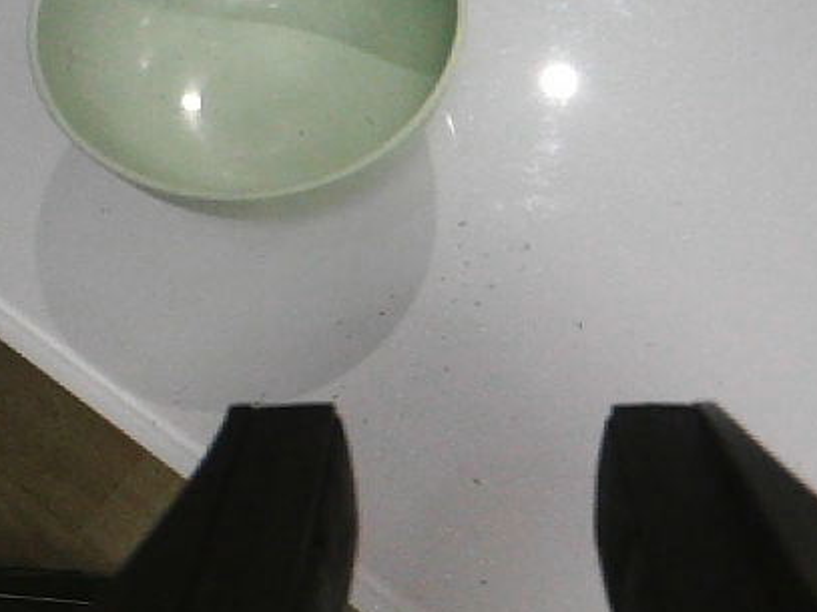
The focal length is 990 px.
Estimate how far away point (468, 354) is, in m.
0.324
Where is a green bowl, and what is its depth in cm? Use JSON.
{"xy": [245, 17], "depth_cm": 35.7}
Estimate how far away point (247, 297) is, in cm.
33.0
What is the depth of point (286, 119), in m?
0.349
